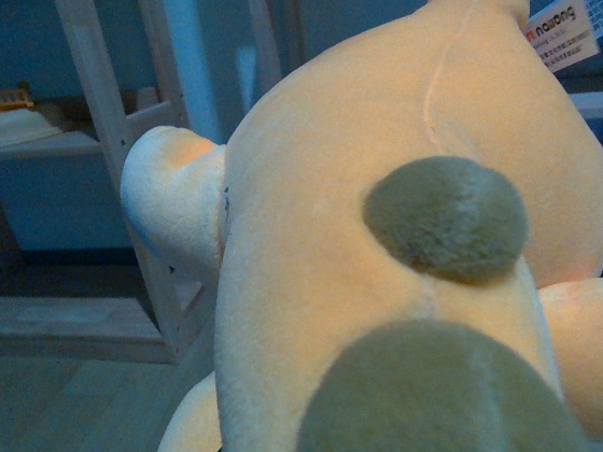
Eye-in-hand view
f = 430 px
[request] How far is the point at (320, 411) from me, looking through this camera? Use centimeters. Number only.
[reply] 6.0
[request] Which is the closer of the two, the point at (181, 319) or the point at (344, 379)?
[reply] point at (344, 379)
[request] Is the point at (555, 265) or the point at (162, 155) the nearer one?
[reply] point at (555, 265)
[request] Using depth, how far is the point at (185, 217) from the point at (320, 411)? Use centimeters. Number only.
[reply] 7.4
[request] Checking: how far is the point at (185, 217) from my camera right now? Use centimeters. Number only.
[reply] 11.9
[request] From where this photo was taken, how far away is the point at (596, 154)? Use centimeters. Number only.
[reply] 11.5
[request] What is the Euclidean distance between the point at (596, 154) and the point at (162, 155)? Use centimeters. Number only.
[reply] 12.7
